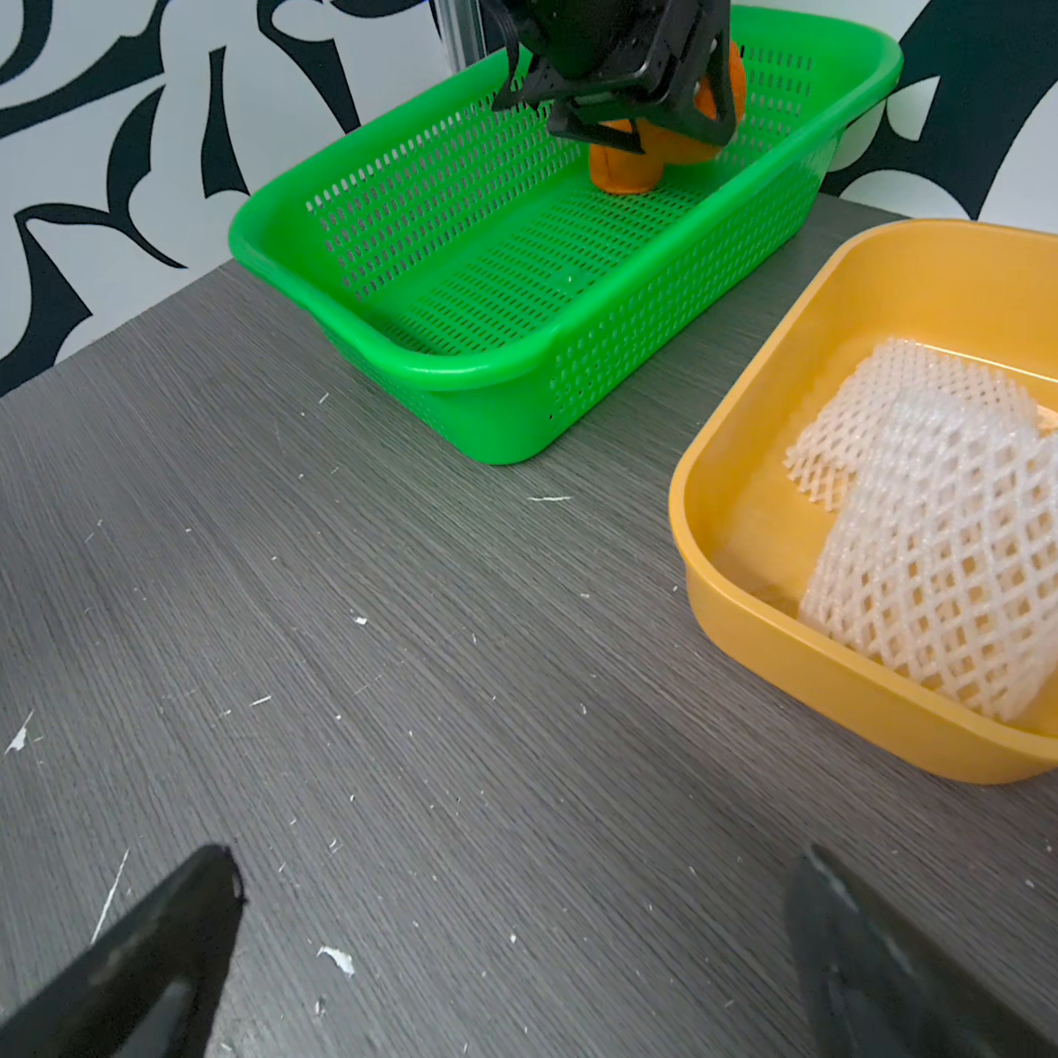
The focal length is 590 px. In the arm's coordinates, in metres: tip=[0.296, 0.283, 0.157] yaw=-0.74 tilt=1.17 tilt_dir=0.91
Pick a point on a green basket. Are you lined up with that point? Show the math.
Green basket: pixel (495, 284)
Going straight down, the gripper lands at: (596, 977)
Gap right in the picture ≈ -0.044 m
Gap up in the picture ≈ 0.393 m
Picture right, in the arm's axes = (cos(yaw), sin(yaw)) = (cos(-0.74), sin(-0.74)) = (0.738, -0.674)
Picture up, in the arm's axes = (-sin(yaw), cos(yaw)) = (0.674, 0.738)
Move = gap right * picture right + gap up * picture up = -0.044 * (0.738, -0.674) + 0.393 * (0.674, 0.738) = (0.232, 0.320) m
Target = tip + move = (0.296, 0.283) + (0.232, 0.320) = (0.528, 0.603) m
Distance to move = sqrt(0.232^2 + 0.320^2) = 0.395 m
Lined up (within 0.02 m)? 0.395 >= 0.02, so no
